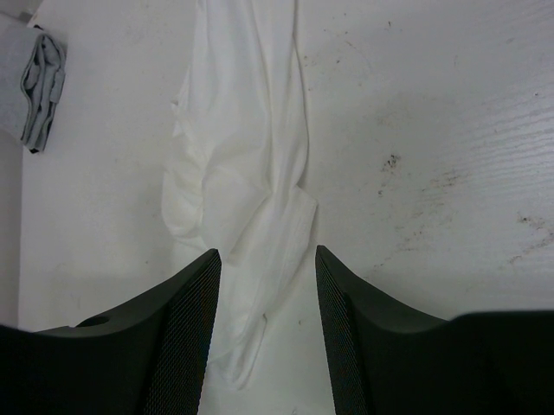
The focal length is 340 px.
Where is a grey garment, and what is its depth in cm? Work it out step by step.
Pixel: (31, 56)
Edge pixels: (32, 28), (32, 150)
Span in the image = 150 - 28 = 122 px
Real span ≈ 18.4 cm
Distance = focal length × real span / span in the image = 340 × 18.4 / 122 = 51.3 cm
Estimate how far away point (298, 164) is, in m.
0.23
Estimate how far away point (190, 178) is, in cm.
30.3
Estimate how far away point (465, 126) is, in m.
0.17
